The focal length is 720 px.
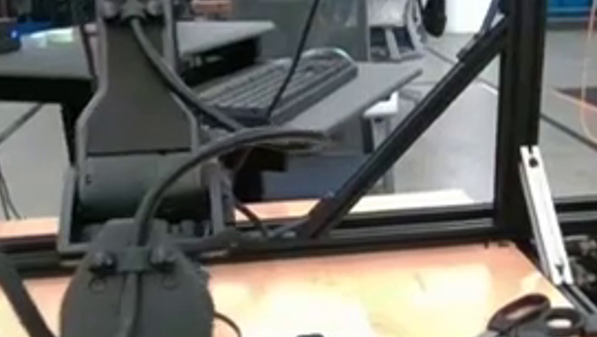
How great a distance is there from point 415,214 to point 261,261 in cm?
19.1

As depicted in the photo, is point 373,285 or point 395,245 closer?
point 373,285

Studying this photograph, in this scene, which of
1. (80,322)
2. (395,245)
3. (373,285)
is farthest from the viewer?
(395,245)

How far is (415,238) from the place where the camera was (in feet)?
2.533

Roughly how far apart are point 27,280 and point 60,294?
0.058 m

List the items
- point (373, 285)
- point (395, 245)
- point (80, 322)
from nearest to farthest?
point (80, 322)
point (373, 285)
point (395, 245)

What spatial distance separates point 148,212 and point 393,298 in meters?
0.400

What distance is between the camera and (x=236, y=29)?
1600mm

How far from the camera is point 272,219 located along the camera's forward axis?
32.06 inches

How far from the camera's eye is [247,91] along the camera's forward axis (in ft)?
3.860

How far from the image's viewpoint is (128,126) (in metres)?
0.380

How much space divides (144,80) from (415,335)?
329 millimetres

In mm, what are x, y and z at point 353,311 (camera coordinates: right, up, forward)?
(51, -131, 640)

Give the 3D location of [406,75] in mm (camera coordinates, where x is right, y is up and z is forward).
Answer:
(225, 188, 1484)

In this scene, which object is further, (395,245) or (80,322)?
(395,245)

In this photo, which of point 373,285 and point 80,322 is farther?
point 373,285

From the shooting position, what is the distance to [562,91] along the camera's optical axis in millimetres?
5213

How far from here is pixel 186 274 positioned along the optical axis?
0.966 feet

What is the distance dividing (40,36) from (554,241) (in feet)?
3.743

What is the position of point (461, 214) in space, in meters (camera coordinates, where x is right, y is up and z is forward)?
(0.190, -0.054, 0.817)

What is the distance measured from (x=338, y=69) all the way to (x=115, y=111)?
103.3 centimetres

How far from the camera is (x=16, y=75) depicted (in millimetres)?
1195

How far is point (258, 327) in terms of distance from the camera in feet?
2.038
